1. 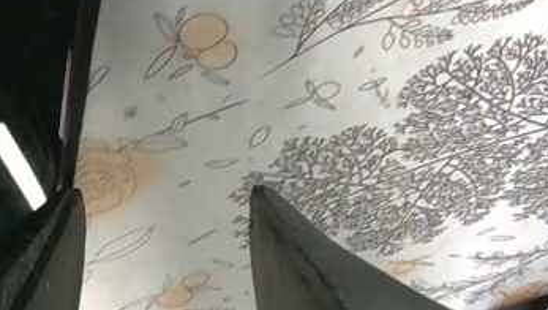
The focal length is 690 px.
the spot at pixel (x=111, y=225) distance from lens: 0.180 meters.
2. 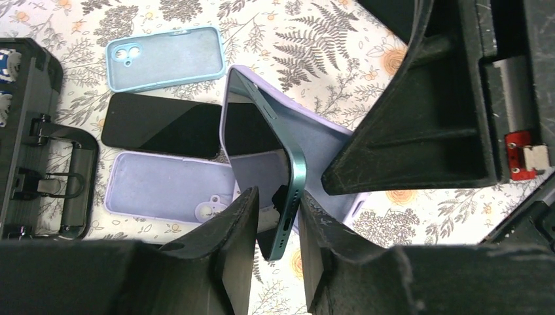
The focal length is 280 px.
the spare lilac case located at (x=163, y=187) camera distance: 0.336 meters.
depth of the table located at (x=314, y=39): 0.388 meters.
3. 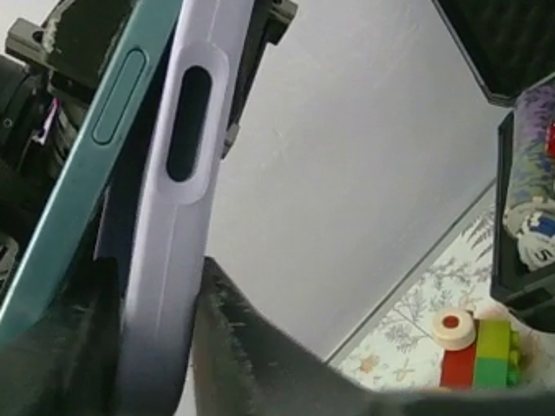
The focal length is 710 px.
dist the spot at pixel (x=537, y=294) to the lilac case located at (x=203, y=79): 0.393 meters.
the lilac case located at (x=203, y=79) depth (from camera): 0.114 meters.
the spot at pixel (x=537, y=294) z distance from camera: 0.463 meters.
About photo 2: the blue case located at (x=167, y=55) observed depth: 0.374 meters.
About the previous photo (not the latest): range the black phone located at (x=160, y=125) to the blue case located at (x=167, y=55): 0.099 meters.
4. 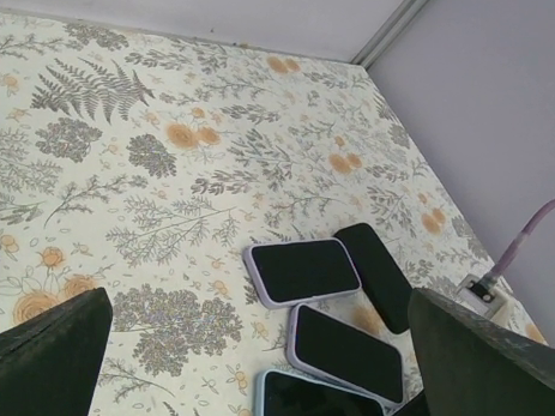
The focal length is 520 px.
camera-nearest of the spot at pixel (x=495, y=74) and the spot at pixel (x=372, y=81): The spot at pixel (x=495, y=74).
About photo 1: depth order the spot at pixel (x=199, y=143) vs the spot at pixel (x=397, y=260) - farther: The spot at pixel (x=397, y=260).
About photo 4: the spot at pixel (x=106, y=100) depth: 0.590 meters.
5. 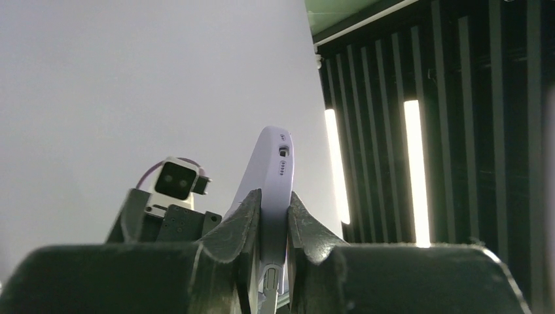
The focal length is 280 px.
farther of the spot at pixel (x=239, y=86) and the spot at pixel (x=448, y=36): The spot at pixel (x=448, y=36).
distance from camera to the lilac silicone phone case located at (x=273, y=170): 0.130 meters.
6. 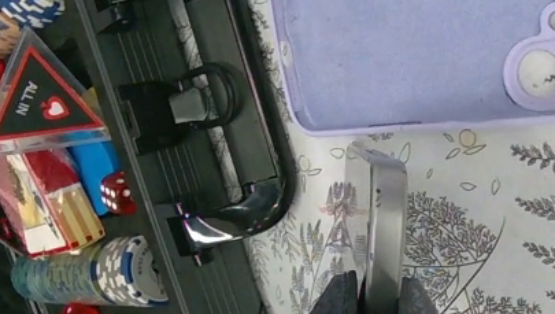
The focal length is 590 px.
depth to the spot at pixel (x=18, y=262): 0.429 meters.
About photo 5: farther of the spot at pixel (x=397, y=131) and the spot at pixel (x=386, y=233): The spot at pixel (x=386, y=233).
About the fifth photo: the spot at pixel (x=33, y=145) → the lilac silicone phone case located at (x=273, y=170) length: 0.760 meters.
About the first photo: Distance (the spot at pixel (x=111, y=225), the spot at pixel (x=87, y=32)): 0.067 meters.
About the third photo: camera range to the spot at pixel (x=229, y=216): 0.724 meters.
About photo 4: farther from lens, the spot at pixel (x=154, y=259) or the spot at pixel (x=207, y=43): The spot at pixel (x=207, y=43).
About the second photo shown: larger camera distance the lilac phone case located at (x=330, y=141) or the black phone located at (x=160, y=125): The black phone.
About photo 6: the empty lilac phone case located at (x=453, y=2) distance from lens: 0.210 meters.
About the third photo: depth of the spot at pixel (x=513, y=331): 0.495 meters.
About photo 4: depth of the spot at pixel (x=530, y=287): 0.865 meters.
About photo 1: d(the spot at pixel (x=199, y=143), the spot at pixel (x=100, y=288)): 0.067 meters.
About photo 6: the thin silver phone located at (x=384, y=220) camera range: 0.130 meters.
